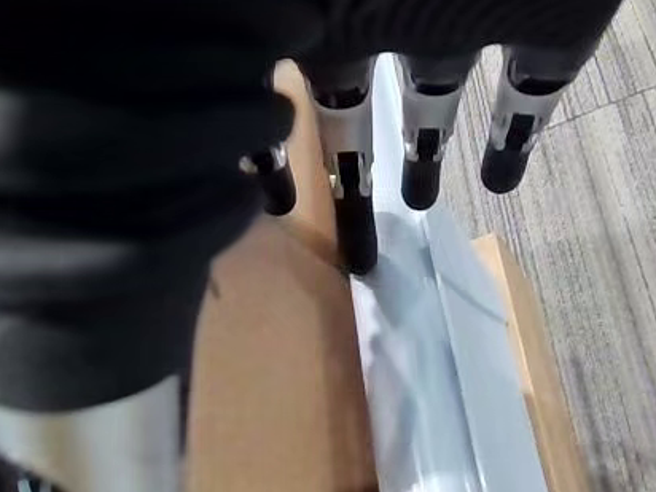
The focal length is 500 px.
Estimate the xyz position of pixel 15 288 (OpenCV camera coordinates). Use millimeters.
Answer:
(-31, 4, 51)

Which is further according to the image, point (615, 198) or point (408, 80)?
point (615, 198)

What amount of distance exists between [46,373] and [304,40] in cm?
5.1

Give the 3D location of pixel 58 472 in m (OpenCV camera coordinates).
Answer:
(-0.033, 0.027, 0.060)

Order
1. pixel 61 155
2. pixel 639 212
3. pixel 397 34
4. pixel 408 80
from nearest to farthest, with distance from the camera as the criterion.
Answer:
1. pixel 61 155
2. pixel 397 34
3. pixel 408 80
4. pixel 639 212

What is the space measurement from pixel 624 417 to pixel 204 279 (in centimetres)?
59.0

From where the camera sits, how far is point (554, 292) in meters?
0.599

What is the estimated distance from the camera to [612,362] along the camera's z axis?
1.775 feet

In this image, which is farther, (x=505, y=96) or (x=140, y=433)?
(x=505, y=96)

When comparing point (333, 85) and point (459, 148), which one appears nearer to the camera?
point (333, 85)

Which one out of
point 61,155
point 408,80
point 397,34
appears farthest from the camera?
point 408,80

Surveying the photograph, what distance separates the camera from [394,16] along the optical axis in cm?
8.2

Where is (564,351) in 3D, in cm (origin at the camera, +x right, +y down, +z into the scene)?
(27.5, 12.2, 56.8)

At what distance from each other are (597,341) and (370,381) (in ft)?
1.678

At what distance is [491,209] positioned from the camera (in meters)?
0.685

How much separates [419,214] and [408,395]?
0.062m

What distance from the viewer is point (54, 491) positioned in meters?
0.061

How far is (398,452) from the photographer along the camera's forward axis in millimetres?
130

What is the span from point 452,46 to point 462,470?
0.103 m

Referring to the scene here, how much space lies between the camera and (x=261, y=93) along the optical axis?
63 mm

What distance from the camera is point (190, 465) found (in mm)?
100

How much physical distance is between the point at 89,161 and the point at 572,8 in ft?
0.260

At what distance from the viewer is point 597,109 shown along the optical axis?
650 millimetres
